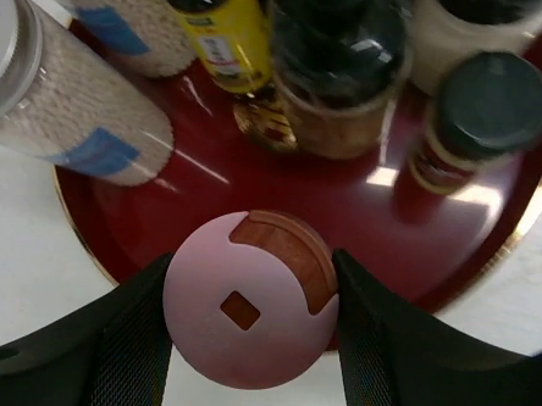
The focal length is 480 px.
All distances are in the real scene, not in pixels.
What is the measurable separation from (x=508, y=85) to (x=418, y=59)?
0.082 metres

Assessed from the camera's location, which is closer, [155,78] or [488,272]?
[488,272]

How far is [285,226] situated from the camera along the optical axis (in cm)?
12.1

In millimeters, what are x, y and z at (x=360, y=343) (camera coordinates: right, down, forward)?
(17, 27, 92)

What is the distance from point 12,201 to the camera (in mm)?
327

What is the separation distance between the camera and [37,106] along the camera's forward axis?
7.33 inches

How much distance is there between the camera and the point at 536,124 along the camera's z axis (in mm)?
172

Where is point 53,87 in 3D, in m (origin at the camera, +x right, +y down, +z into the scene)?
(-0.086, -0.046, 0.188)

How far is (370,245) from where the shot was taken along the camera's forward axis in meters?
0.279

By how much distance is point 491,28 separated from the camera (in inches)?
7.80

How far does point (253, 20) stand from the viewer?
0.762ft

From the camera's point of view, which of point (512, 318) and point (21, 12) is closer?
point (21, 12)

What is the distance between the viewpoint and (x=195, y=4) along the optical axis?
0.666 ft

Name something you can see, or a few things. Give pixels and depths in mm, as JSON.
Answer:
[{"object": "red tray", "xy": [354, 213], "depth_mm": 284}]

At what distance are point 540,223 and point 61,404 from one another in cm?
27.3

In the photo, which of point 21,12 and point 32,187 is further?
point 32,187

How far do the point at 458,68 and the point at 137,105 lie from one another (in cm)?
16.1

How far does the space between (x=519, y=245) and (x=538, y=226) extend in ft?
0.051
